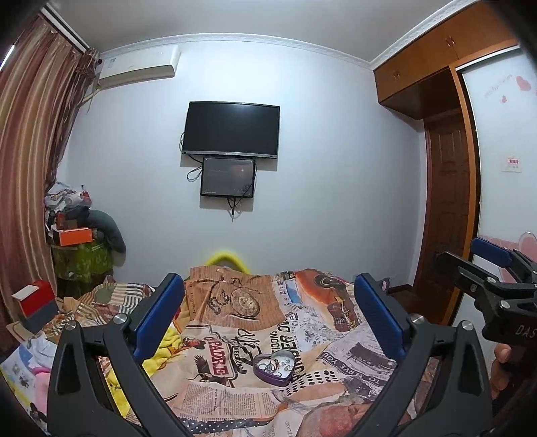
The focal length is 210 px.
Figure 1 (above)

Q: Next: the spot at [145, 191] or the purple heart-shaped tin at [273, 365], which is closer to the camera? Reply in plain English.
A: the purple heart-shaped tin at [273, 365]
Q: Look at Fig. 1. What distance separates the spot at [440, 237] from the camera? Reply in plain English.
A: Somewhere near 1.53 m.
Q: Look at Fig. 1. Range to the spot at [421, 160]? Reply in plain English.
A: Roughly 1.82 m from the viewpoint.
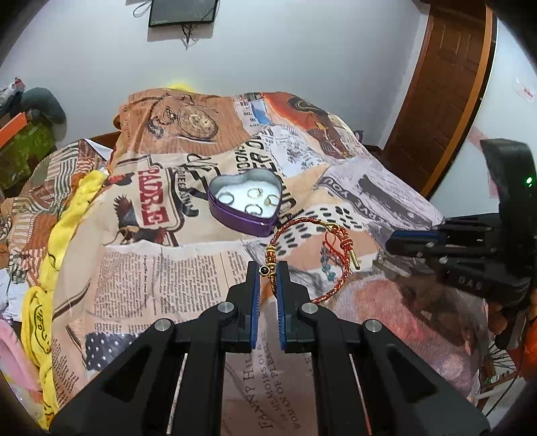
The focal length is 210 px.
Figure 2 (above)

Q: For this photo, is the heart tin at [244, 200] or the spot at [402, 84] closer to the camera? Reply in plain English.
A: The heart tin at [244, 200], I think.
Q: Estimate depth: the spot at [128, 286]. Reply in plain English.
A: 0.17 m or so.
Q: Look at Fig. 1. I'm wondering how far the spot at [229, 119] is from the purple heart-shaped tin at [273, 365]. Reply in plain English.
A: Straight line: 1.53 m.
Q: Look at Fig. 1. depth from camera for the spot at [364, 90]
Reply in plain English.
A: Roughly 1.65 m.
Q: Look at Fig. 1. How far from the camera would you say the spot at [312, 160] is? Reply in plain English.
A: 1.63 m.
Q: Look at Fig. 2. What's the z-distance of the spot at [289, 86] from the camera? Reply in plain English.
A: The spot at [289, 86] sits about 1.30 m away.
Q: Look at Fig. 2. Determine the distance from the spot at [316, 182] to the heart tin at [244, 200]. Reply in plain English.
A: I'd say 0.12 m.
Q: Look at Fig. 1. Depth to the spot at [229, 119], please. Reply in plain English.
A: Around 1.42 m.
